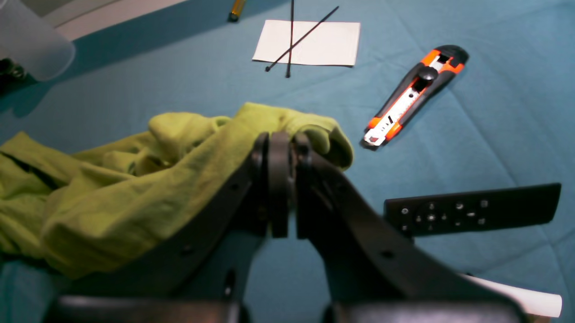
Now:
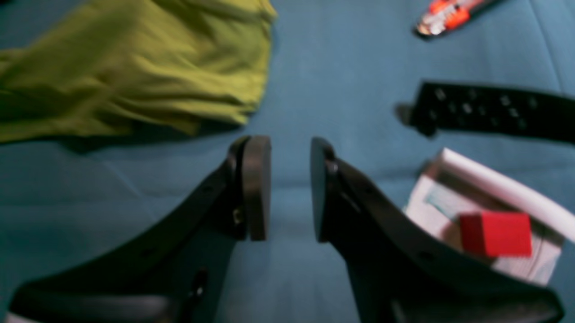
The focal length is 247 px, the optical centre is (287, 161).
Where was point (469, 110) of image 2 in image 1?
[432, 218]
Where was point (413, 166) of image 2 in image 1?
hidden
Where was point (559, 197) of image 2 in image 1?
[541, 280]
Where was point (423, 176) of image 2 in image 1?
hidden
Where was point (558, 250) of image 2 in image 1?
out of view
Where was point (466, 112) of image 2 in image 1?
[429, 219]
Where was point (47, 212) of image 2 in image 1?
out of view
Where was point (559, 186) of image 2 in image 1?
[537, 268]
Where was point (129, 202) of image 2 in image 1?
out of view
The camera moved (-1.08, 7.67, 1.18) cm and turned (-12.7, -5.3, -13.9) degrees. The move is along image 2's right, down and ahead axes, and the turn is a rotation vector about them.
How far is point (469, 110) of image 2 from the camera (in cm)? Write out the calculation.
In image 1: (432, 218)
Lens distortion: small
Corrected for the turn = (432, 218) rotated by (12.7, 5.3, 13.9) degrees = (445, 201)
Parallax in y = 201 - 110 = 91 px
Pixels from centre = 201 - 161 = 40 px
Depth = (focal length · move down - pixels from centre · move ahead) / parallax = (247 · 7.67 - 40 · 1.18) / 91 = (1894.49 - 47.2) / 91 = 1847.29 / 91 = 20.3 cm
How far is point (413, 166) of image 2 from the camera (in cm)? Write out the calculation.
In image 1: hidden, so can't triangulate
Depth ≈ 21.6 cm
